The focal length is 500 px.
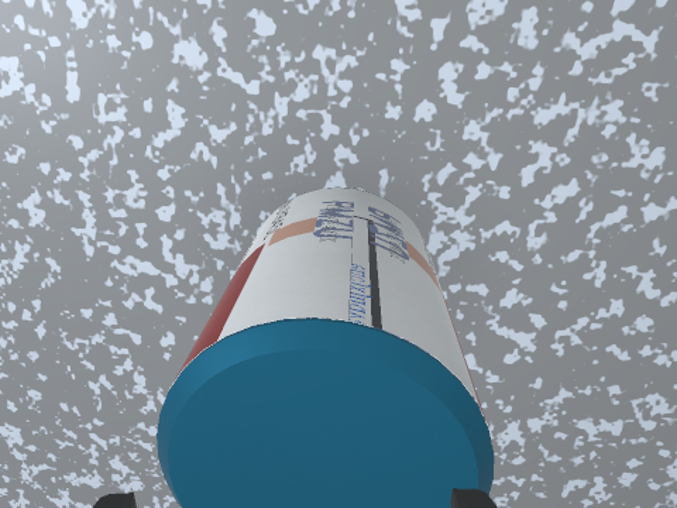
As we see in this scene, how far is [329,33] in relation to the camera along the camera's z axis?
0.571 feet

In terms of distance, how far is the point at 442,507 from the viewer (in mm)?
107

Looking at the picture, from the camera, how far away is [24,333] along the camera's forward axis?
227 millimetres

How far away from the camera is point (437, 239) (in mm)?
201

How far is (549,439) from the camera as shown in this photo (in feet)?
0.771

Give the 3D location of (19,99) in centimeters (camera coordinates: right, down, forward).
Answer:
(-12.5, -6.1, 18.6)

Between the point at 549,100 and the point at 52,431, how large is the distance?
0.275m

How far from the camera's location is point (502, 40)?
17.3 centimetres

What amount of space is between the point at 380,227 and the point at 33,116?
145mm

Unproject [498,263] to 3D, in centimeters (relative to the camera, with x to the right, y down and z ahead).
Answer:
(6.3, 0.4, 20.4)

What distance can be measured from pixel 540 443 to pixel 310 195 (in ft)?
0.518

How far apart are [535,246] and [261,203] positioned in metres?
0.108

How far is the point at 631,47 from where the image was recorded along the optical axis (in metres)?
0.173

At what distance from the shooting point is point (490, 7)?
0.557 feet
